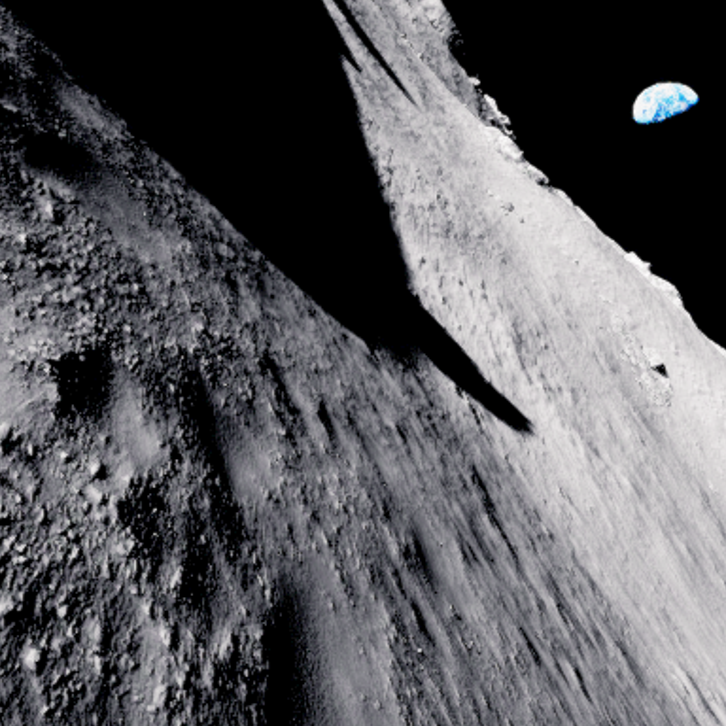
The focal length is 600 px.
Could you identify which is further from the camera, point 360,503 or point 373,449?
point 373,449

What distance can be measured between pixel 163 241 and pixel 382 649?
13.4 ft

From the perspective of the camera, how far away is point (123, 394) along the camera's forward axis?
365 cm

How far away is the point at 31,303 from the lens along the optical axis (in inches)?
131

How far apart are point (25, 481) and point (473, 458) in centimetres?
1585

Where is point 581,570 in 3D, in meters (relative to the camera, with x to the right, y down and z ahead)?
(6.50, 5.98, 19.62)

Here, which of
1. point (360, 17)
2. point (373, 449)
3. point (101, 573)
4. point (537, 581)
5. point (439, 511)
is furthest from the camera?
point (360, 17)

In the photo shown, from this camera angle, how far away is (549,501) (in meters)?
23.1

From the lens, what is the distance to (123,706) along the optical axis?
8.30 feet

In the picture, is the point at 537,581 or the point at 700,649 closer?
the point at 537,581

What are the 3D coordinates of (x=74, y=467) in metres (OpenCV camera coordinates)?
(-1.38, 0.48, 2.95)

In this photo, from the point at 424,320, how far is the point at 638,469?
1944cm

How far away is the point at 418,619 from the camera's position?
241 inches

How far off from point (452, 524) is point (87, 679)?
823 cm

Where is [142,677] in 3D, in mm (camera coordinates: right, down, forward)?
(-910, 1262, 2685)

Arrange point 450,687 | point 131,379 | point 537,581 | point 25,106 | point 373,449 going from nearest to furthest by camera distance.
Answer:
point 131,379 → point 25,106 → point 450,687 → point 373,449 → point 537,581

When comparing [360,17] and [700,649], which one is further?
[360,17]

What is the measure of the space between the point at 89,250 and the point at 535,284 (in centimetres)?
5160

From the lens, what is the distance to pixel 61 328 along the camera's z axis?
3.46 meters

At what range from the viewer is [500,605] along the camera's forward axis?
937cm

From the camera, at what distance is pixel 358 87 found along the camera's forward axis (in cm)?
4378

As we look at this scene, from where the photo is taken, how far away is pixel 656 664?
737 inches

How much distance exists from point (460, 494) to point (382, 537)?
651 cm
